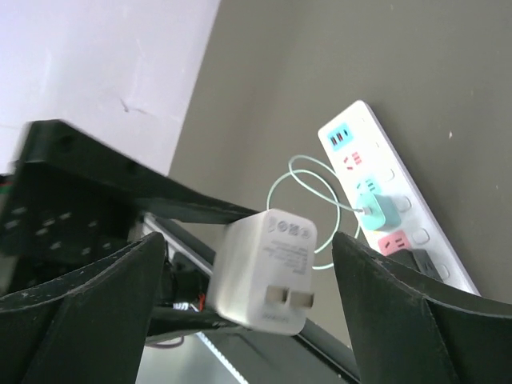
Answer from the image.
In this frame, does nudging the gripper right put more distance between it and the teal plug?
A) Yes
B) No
B)
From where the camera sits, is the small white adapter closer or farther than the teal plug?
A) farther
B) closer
B)
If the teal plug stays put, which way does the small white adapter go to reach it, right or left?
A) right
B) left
A)
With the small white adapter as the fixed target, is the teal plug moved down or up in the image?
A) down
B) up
A)
